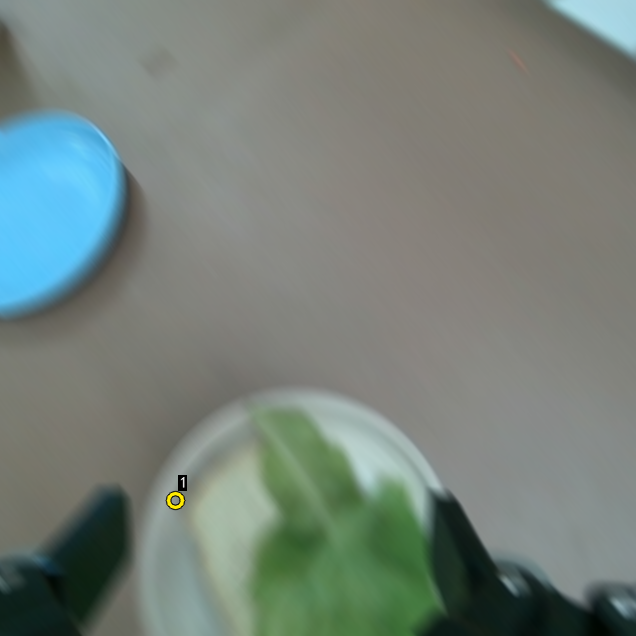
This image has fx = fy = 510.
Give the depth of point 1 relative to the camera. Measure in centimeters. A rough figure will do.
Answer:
34 centimetres
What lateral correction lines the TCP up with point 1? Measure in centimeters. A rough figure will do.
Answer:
left by 8 centimetres
